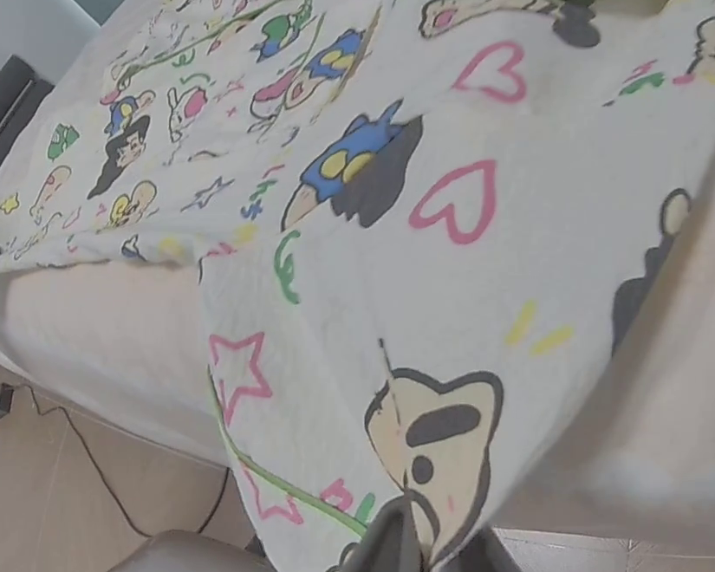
Question: From this vantage point, how far off is the spot at (x=393, y=311)? Give it in cm.
Answer: roughly 9.7cm

Question: distance from the spot at (x=393, y=311) to the spot at (x=685, y=185)? Give it in cm.
Answer: roughly 7.0cm

Question: What distance is the spot at (x=333, y=218) from the camera at? Give it in cm.
Answer: roughly 12.1cm

